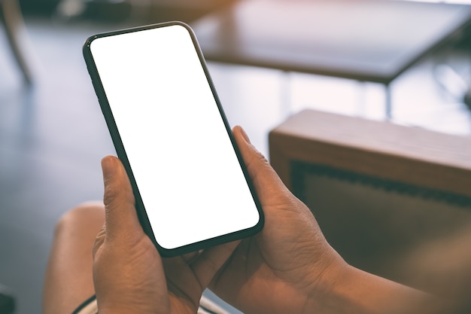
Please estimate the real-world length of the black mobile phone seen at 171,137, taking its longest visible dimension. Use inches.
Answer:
approx. 5.9 inches
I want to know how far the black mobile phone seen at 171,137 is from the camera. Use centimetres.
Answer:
approx. 57.6 centimetres
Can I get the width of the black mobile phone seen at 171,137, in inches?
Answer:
approx. 2.8 inches
